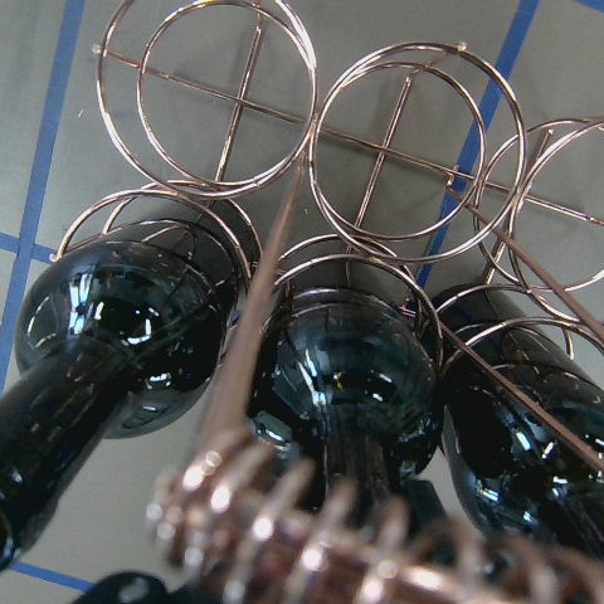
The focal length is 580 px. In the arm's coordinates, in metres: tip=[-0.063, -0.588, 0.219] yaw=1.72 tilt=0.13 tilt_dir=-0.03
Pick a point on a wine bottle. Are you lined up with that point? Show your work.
Wine bottle: at (520, 481)
Going straight down, the gripper lands at: (331, 318)
Gap right in the picture: about 0.063 m
Gap up in the picture: about -0.017 m
Picture right, in the arm's axes = (cos(yaw), sin(yaw)) = (cos(1.72), sin(1.72)) = (-0.149, 0.989)
Picture up, in the arm's axes = (-sin(yaw), cos(yaw)) = (-0.989, -0.149)
Move = gap right * picture right + gap up * picture up = 0.063 * (-0.149, 0.989) + (-0.017) * (-0.989, -0.149) = (0.007, 0.065) m
New position = tip + move = (-0.063, -0.588) + (0.007, 0.065) = (-0.056, -0.523) m
Length of the move = sqrt(0.007^2 + 0.065^2) = 0.065 m
Lined up (within 0.02 m)? 0.065 >= 0.02, so no
